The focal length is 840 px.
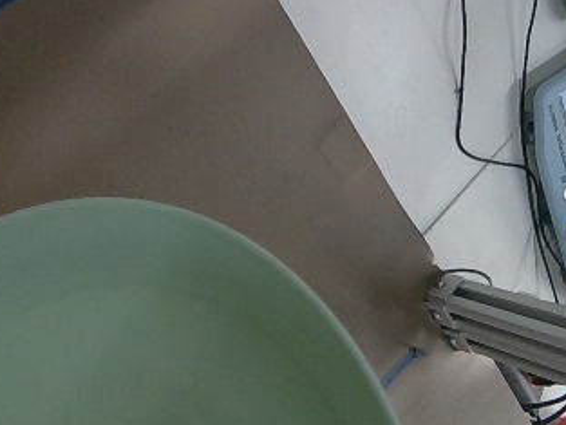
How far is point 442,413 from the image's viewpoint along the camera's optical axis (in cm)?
71.4

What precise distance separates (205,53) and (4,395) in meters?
0.347

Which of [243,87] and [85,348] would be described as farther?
[243,87]

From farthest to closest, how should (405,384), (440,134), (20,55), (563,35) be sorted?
(563,35), (440,134), (405,384), (20,55)

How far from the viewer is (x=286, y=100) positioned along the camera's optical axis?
585 mm

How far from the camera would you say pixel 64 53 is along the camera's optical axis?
49.9 centimetres

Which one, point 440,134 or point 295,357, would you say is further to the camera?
point 440,134

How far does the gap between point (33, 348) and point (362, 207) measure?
42.1 cm

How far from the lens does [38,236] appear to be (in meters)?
0.229

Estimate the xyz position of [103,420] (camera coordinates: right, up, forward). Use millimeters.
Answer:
(-47, -55, 231)

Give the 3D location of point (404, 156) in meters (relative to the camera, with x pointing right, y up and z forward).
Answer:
(0.116, 0.054, 0.796)

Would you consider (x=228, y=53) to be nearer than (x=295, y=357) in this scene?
No

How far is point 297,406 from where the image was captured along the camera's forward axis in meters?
0.227

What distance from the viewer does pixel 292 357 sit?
0.229 m

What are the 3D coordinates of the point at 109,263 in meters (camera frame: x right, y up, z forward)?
(-0.046, -0.013, 0.233)

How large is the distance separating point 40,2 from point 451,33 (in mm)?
444

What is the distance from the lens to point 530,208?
906mm

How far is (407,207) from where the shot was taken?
808mm

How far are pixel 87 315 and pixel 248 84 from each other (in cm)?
35.3

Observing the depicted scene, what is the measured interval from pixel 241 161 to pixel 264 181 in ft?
0.077

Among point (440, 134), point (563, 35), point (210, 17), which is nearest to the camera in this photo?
point (210, 17)

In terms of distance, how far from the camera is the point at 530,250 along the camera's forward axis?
91.5 centimetres

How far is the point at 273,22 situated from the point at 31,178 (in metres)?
0.189
